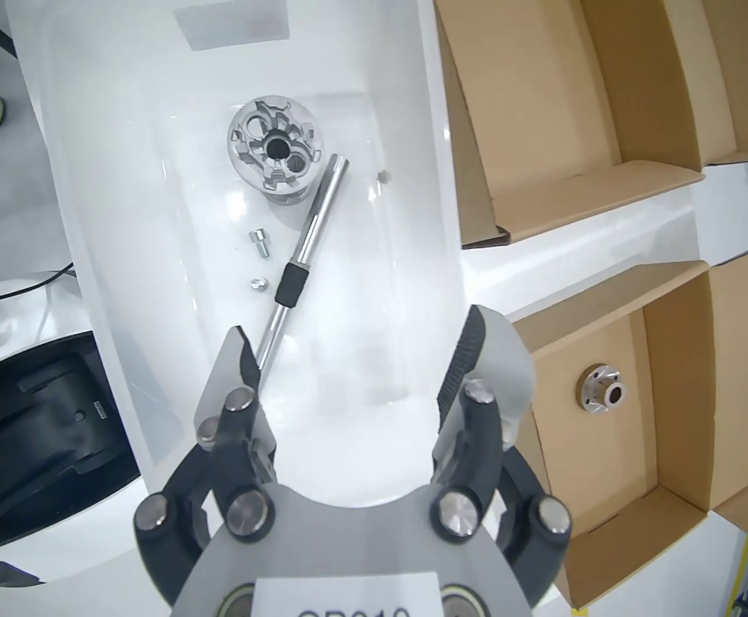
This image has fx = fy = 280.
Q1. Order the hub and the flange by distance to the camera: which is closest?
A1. The hub sits closer.

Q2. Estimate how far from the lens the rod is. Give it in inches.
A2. 9.3 inches or so.

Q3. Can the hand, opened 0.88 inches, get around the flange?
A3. No

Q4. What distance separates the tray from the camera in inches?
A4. Depth: 8.1 inches.

